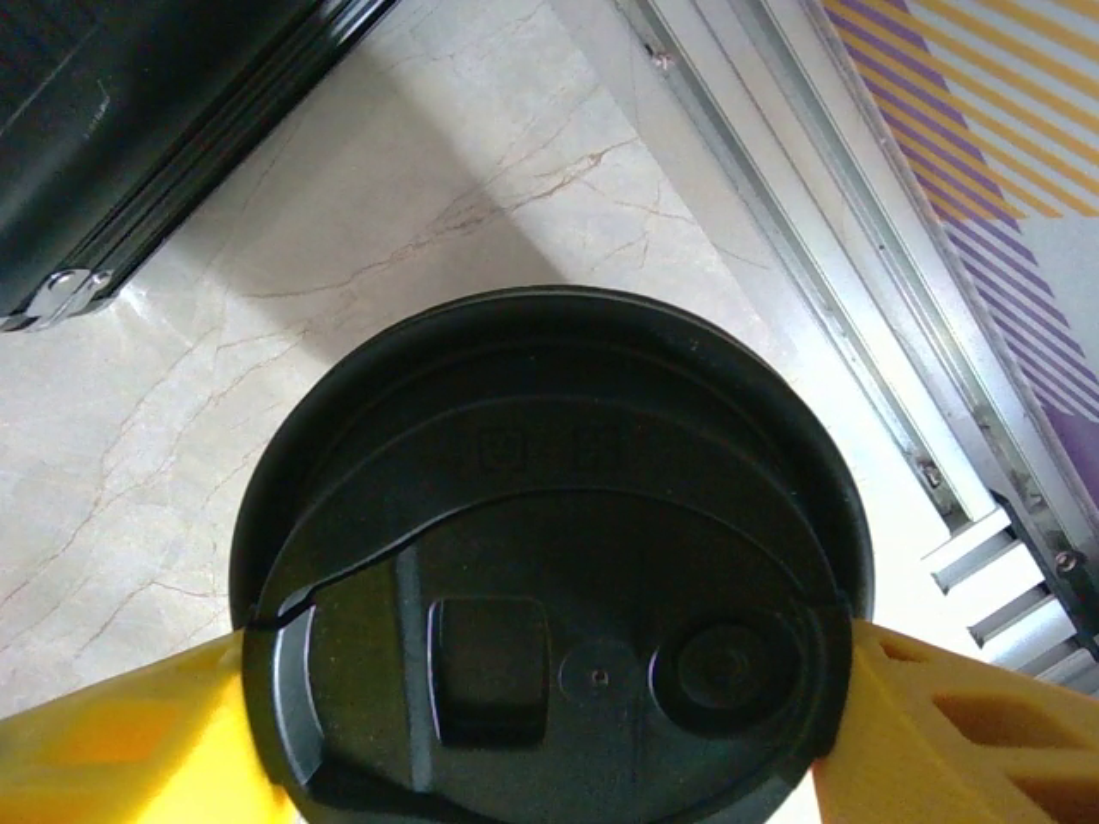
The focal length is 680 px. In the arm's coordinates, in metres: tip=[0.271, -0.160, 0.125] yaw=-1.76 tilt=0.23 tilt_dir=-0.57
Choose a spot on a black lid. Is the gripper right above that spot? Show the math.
Black lid: pixel (550, 517)
Going straight down, the gripper lands at: (552, 668)
Offset right in the image ≈ -0.001 m
Offset up in the image ≈ 0.026 m
Image right, in the arm's axes = (cos(yaw), sin(yaw)) = (cos(-1.76), sin(-1.76)) = (-0.188, -0.982)
Image up, in the arm's axes = (-sin(yaw), cos(yaw)) = (0.982, -0.188)
Move = offset right × image right + offset up × image up = -0.001 × (-0.188, -0.982) + 0.026 × (0.982, -0.188) = (0.026, -0.004) m
New position = tip + move = (0.271, -0.160) + (0.026, -0.004) = (0.297, -0.164) m
Distance to move = √(0.026² + (-0.004)²) = 0.026 m
Lined up (within 0.02 m)? 0.026 ≥ 0.02, so no
